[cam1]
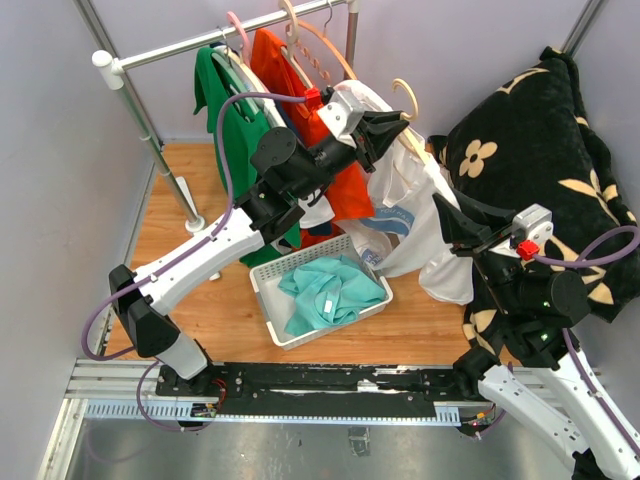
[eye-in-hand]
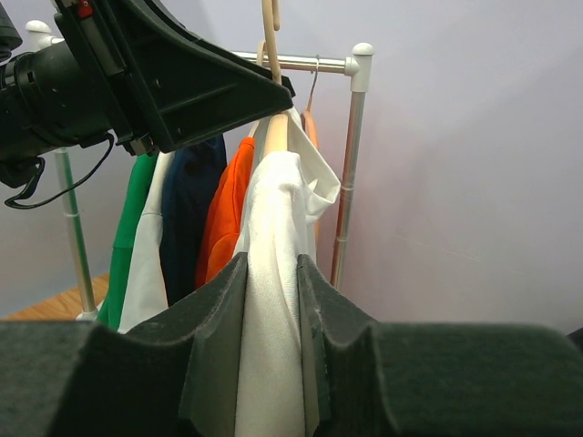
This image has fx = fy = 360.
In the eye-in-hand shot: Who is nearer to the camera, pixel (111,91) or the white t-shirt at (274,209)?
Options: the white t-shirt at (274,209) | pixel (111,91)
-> the white t-shirt at (274,209)
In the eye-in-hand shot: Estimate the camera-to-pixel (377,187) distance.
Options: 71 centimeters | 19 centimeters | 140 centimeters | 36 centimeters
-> 71 centimeters
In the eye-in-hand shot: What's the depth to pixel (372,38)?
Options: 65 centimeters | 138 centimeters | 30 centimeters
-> 65 centimeters
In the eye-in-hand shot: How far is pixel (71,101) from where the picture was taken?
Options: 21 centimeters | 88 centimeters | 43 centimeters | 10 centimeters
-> 21 centimeters
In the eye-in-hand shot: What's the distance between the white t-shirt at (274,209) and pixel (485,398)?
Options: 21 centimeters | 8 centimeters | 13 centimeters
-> 13 centimeters
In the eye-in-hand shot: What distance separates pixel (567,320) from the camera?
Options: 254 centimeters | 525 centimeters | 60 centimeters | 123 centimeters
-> 60 centimeters
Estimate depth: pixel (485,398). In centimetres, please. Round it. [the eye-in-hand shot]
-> 3 centimeters
